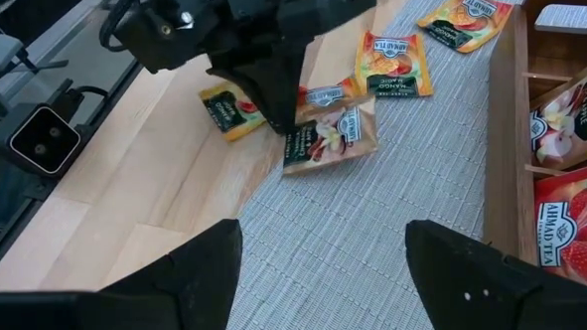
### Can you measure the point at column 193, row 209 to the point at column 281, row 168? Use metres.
roughly 0.074m

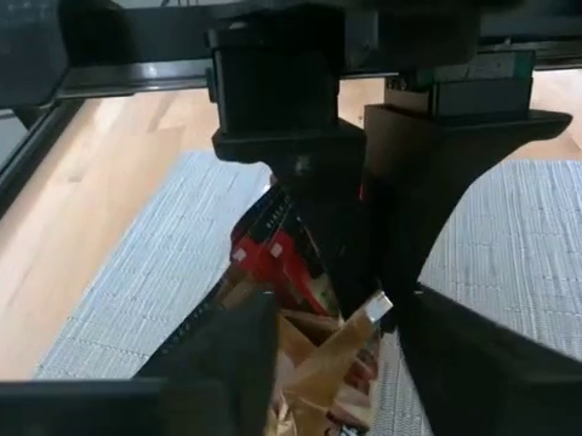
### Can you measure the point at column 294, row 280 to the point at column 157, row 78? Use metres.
roughly 0.095m

